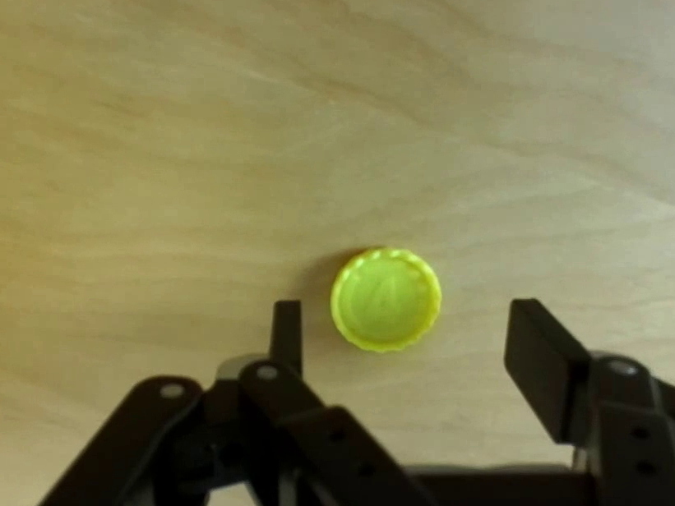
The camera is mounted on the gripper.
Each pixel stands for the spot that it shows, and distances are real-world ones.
The segment joining pixel (622, 360) and pixel (94, 356) has a length of 14.1 cm.
Of pixel (386, 392) and pixel (622, 360), the one sitting further away is pixel (386, 392).
The distance between the camera and pixel (110, 277) comes out to 16.9 cm.
Between pixel (668, 333) and pixel (127, 425), the nearer to the camera turns out to be pixel (127, 425).
